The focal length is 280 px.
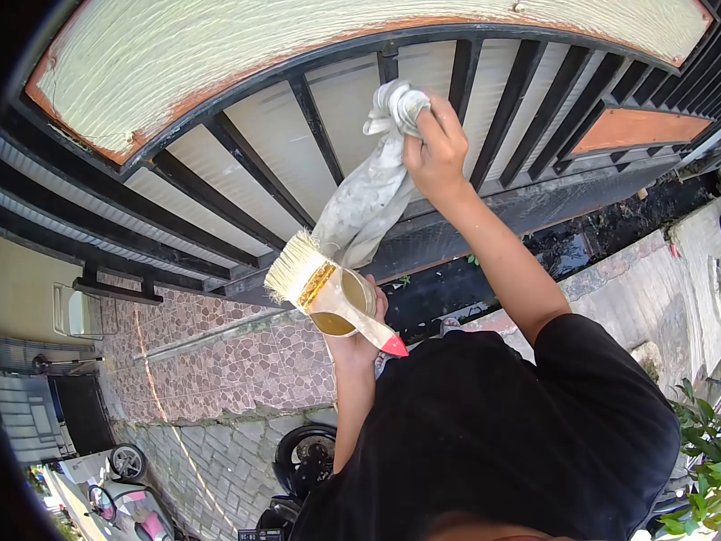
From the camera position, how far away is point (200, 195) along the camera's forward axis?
354mm

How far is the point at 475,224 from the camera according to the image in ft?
1.096

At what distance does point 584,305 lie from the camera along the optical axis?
1278mm

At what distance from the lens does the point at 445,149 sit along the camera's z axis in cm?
26.6

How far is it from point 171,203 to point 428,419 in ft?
1.667

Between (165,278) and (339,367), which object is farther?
(165,278)

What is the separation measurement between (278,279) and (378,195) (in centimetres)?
18.4

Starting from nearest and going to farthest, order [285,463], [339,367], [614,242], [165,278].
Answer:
[339,367], [165,278], [285,463], [614,242]

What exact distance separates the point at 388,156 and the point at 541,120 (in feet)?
1.097

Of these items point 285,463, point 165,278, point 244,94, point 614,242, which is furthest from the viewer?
point 614,242

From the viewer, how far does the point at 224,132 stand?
10.51 inches

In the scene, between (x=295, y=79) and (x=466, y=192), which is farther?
(x=466, y=192)

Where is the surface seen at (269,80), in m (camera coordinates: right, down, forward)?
(-0.095, -0.181, 0.212)

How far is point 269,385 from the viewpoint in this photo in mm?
1484

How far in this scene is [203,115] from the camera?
8.65 inches

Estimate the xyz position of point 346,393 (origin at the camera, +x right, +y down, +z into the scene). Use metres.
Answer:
(-0.026, 0.194, 0.410)

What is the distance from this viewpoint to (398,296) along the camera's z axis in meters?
1.825

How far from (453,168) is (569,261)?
193.7cm

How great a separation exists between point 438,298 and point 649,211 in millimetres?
2285

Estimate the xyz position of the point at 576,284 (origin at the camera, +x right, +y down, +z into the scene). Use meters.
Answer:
(1.292, 0.087, 1.297)

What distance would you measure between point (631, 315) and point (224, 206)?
216.5 cm

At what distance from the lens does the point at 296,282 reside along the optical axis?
1.047 ft

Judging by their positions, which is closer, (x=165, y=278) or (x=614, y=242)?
(x=165, y=278)
